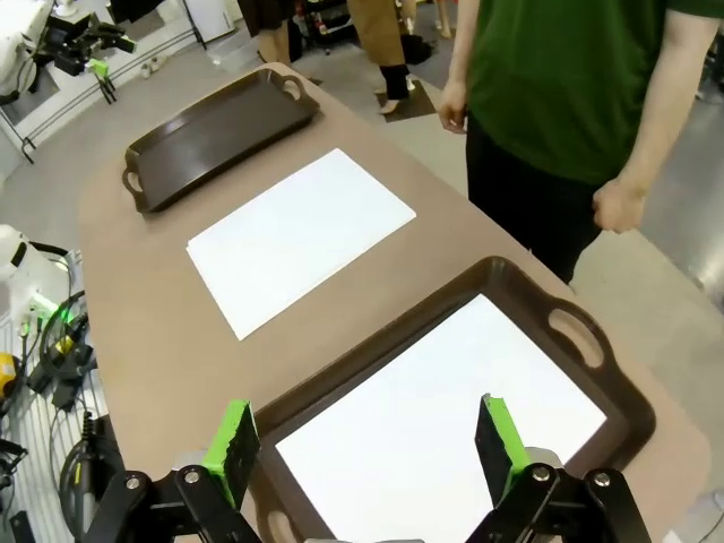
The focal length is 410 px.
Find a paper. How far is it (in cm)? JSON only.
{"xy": [287, 240], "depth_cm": 58.0}
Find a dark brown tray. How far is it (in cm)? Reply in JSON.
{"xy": [238, 121], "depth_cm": 77.8}
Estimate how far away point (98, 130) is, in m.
3.03
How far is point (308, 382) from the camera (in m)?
0.43
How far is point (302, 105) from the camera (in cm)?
75.9
